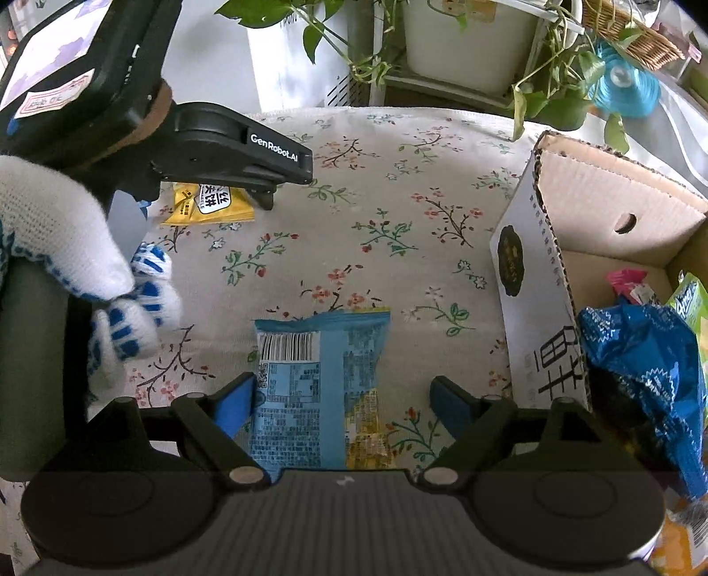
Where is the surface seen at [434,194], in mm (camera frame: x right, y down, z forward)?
(68, -82, 232)

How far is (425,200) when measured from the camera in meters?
0.228

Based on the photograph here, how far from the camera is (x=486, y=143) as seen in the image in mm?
280

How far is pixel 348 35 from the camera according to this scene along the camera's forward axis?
0.412 metres

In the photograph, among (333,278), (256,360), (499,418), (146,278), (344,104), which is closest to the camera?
(499,418)

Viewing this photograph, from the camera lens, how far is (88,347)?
8.2cm

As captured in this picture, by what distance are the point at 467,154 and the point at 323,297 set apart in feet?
0.654

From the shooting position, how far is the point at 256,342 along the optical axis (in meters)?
0.168

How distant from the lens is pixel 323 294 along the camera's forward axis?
18.5 cm

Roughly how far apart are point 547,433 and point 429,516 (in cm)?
4.2

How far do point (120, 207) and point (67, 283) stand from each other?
59mm

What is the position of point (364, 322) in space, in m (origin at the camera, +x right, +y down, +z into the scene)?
(0.010, 0.010, 0.169)

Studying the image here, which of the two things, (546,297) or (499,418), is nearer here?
(499,418)

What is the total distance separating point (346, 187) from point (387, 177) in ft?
0.116

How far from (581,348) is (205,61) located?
1.267 ft

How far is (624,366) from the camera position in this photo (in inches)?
3.30

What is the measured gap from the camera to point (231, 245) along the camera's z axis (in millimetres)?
206

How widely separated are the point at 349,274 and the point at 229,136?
103mm

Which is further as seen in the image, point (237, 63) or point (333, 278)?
point (237, 63)

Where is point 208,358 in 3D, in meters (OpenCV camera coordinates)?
(-0.072, 0.030, 0.164)

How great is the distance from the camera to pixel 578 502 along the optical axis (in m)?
0.039

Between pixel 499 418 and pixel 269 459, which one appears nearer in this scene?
pixel 499 418

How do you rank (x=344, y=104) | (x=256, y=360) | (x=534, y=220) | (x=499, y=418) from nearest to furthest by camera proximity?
(x=499, y=418) < (x=534, y=220) < (x=256, y=360) < (x=344, y=104)
